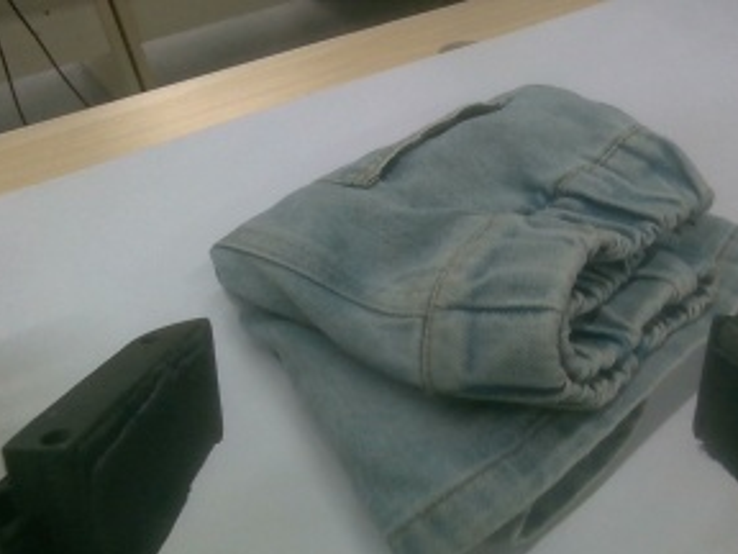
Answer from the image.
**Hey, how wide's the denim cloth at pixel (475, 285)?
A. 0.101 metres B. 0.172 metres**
B

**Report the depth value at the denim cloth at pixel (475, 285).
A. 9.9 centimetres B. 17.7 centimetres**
B

